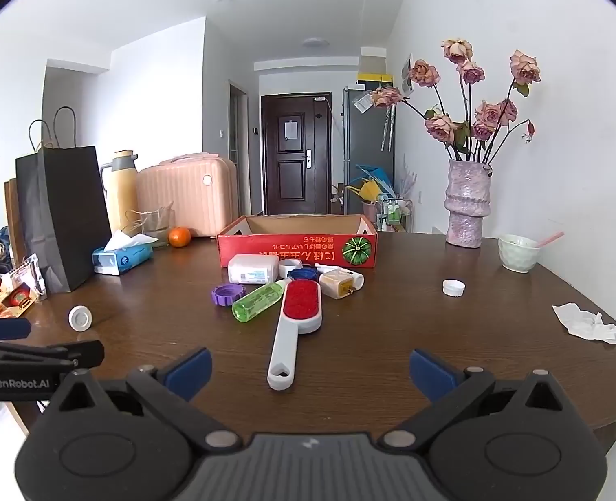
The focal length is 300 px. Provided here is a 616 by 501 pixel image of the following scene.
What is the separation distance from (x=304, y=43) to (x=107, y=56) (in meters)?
2.639

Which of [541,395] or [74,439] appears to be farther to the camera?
[541,395]

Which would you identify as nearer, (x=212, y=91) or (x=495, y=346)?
(x=495, y=346)

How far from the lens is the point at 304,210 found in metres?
5.207

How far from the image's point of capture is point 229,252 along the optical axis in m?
0.617

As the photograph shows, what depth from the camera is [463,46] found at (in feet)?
1.728

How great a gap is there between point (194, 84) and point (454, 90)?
2.551 meters

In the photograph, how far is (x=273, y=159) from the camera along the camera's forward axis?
501.3 cm

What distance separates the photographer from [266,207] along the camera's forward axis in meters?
5.261

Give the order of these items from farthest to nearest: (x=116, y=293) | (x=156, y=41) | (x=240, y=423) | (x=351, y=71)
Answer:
(x=351, y=71) > (x=156, y=41) > (x=116, y=293) > (x=240, y=423)

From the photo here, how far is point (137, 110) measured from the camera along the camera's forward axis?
2.801 meters

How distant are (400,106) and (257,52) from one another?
259.9 centimetres

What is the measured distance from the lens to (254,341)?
36.8cm

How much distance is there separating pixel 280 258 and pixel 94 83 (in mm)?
4061

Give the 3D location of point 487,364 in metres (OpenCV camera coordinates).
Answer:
(0.216, 0.132, 0.297)

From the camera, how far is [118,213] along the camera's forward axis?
0.856 meters

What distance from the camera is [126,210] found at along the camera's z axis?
0.865 meters

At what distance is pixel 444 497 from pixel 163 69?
12.172ft

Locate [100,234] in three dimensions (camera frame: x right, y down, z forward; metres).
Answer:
(-0.545, -0.055, 0.662)

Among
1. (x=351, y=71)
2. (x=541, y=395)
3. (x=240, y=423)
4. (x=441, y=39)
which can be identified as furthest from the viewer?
(x=351, y=71)

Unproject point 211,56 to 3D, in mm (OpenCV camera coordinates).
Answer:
(-1079, -2204, 2787)

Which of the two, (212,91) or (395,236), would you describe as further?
(212,91)

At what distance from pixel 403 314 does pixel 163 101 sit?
3.365m
